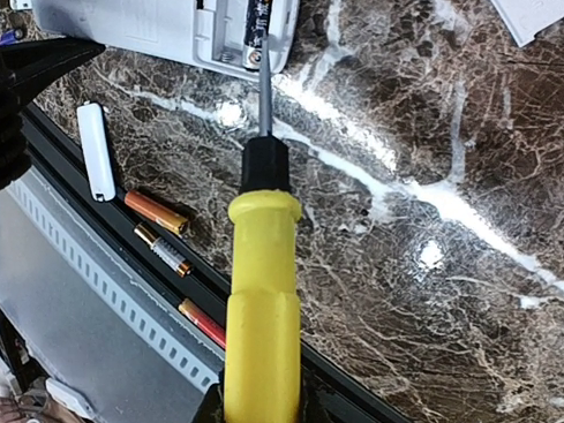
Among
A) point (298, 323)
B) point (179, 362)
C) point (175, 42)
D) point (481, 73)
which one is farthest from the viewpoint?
point (179, 362)

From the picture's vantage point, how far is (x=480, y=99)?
0.118 metres

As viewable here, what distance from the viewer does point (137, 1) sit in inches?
5.12

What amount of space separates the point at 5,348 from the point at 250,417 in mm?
808

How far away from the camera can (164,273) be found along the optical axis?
24.4cm

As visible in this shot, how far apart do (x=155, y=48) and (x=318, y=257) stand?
0.378ft

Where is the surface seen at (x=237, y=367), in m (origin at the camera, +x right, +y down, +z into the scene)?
(-0.009, 0.034, 0.080)

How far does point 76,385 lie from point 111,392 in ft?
1.300

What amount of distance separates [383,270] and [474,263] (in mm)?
40

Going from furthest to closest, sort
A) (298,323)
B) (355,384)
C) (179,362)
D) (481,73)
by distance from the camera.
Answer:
(179,362)
(355,384)
(481,73)
(298,323)

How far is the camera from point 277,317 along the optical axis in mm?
84

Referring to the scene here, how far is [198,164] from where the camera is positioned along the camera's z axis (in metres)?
0.190

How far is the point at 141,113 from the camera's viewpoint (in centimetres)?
19.5

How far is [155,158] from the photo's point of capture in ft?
0.671

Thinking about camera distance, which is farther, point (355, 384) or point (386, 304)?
point (355, 384)

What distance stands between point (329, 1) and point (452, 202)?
0.282 feet

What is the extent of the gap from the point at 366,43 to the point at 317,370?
0.172 metres

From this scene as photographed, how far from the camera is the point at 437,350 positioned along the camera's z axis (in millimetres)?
168

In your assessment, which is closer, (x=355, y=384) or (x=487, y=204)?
(x=487, y=204)

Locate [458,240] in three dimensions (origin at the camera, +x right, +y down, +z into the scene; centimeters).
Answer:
(6.8, 1.1, 14.3)

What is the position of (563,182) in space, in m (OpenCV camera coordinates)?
(0.098, -0.009, 0.114)

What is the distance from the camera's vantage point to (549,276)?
0.129m

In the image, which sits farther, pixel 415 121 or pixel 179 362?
pixel 179 362
